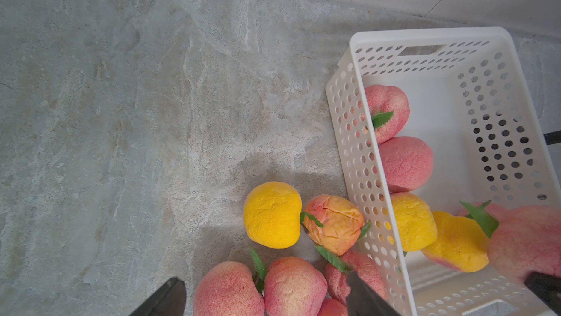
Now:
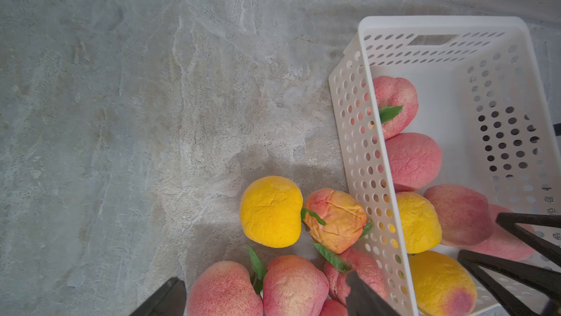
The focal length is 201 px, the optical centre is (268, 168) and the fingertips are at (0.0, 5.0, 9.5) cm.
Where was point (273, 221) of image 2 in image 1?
[274, 222]
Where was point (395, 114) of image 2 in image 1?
[387, 119]
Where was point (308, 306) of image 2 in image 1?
[306, 303]
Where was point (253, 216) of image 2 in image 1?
[255, 218]
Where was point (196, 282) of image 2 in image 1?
[202, 280]
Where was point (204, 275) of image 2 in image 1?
[209, 273]
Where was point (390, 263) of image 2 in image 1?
[388, 260]
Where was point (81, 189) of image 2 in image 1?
[99, 193]
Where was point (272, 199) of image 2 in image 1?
[273, 202]
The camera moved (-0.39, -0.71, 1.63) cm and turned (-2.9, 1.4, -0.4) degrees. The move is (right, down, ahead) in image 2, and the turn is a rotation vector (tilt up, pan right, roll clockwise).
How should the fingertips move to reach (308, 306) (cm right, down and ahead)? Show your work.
In image 1: (306, 303)
Lens distortion: small
Corrected for the turn = (306, 303) rotated by (2.9, -1.4, 0.4) degrees = (299, 288)
Parallax in y = 288 - 306 = -18 px
Pixels from centre = 288 - 168 = 120 px
Depth = (focal length · move down - pixels from centre · move ahead) / parallax = (201 · (-0.71) - 120 · 1.63) / (-18) = (-142.71 - 195.6) / (-18) = -338.31 / (-18) = 18.8 cm
Right of the camera ≈ 3.8 cm
Down from the camera ≈ 12.0 cm
Offset = (right, down, depth) - fingertips = (3.8, 12.0, 18.8) - (0.0, 5.0, 9.5) = (3.8, 7.0, 9.3) cm
Would closing now pinch that exact spot? no
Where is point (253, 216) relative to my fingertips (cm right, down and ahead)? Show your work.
In image 1: (255, 218)
Lens distortion: small
Corrected for the turn = (255, 218) rotated by (2.9, -1.4, 0.4) degrees = (250, 207)
Parallax in y = 207 - 216 = -9 px, too small to triangulate
Depth ≈ 19.2 cm
Right of the camera ≈ -1.4 cm
Down from the camera ≈ 4.2 cm
Offset = (right, down, depth) - fingertips = (-1.4, 4.2, 19.2) - (0.0, 5.0, 9.5) = (-1.4, -0.8, 9.7) cm
Would closing now pinch that exact spot? no
